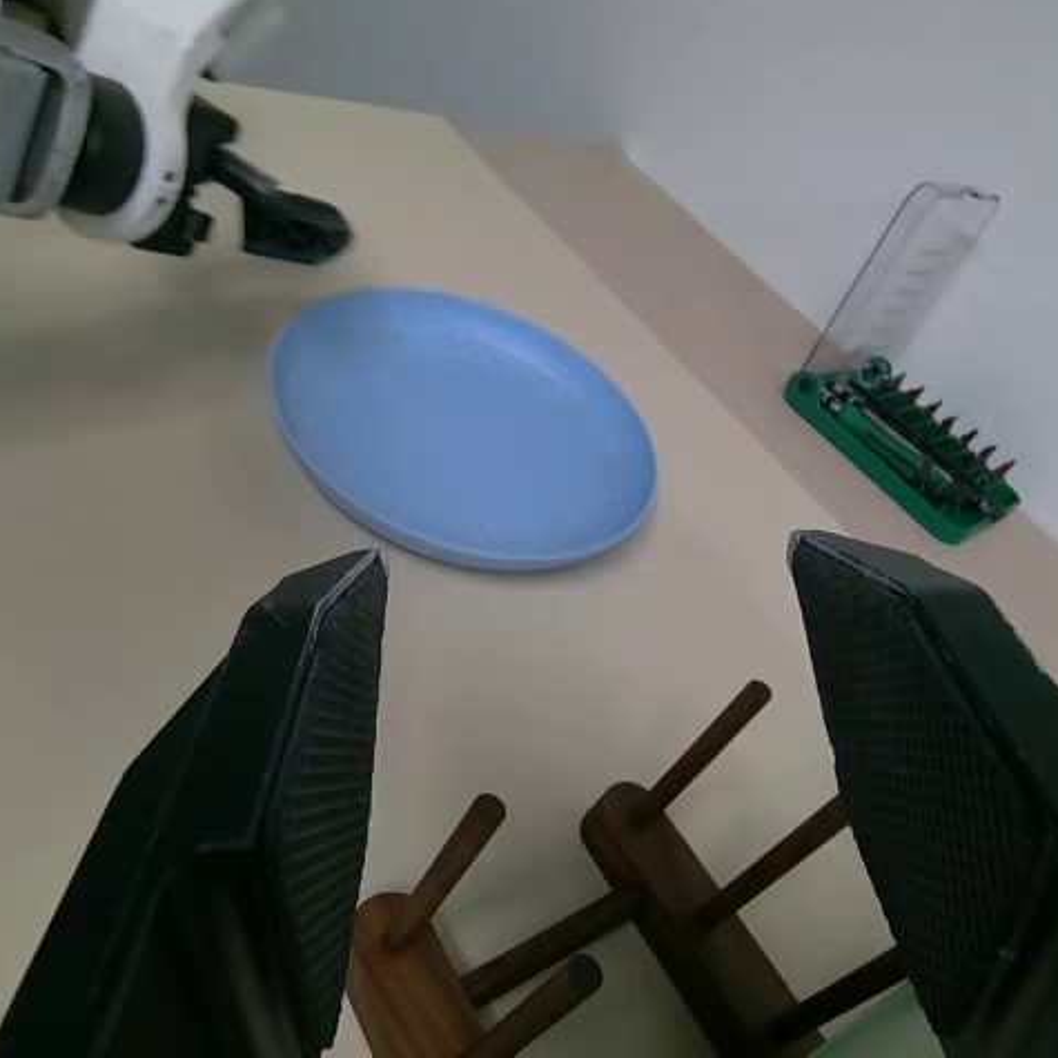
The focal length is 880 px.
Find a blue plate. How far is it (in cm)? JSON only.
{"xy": [442, 417], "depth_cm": 45.6}
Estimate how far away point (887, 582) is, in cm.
8.0
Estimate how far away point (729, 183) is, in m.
0.73
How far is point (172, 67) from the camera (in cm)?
32.2
